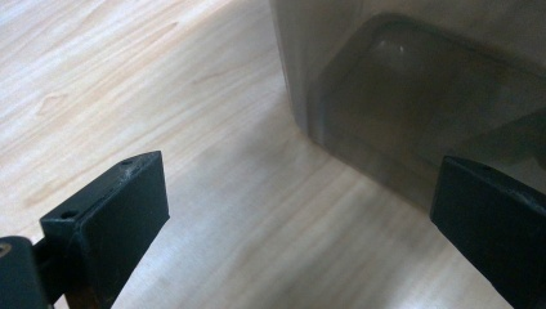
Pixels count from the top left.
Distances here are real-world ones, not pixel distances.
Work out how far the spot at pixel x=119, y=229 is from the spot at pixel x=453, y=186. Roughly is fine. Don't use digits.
Ninety millimetres

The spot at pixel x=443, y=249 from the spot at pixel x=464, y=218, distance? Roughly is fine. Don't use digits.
Sixty-six millimetres

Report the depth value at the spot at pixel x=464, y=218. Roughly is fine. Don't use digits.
Seventy-seven millimetres

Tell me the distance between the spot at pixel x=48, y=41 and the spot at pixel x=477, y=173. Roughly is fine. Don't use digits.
Two hundred eighty millimetres

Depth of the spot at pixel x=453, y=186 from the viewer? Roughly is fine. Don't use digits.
Eighty millimetres

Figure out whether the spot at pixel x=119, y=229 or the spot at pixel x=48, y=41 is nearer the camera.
The spot at pixel x=119, y=229

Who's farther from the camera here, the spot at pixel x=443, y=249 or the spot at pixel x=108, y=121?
The spot at pixel x=108, y=121

